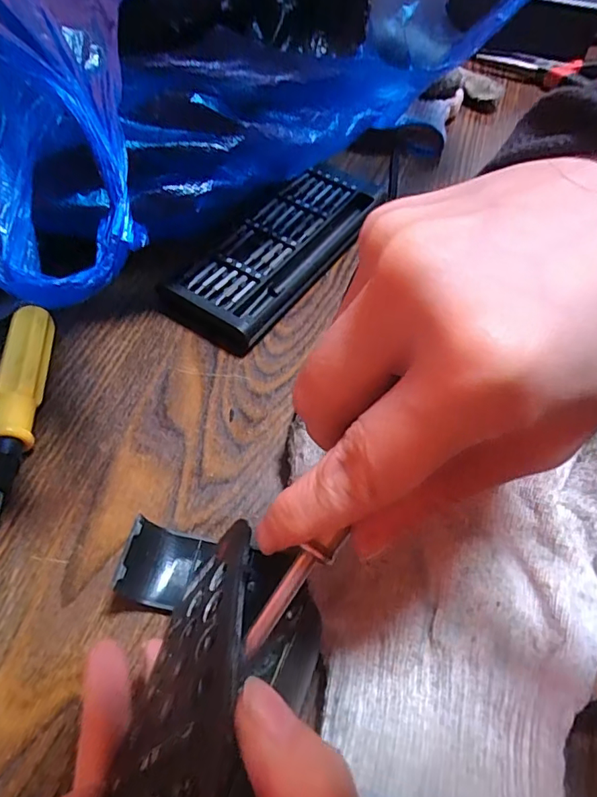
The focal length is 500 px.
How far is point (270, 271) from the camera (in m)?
0.292
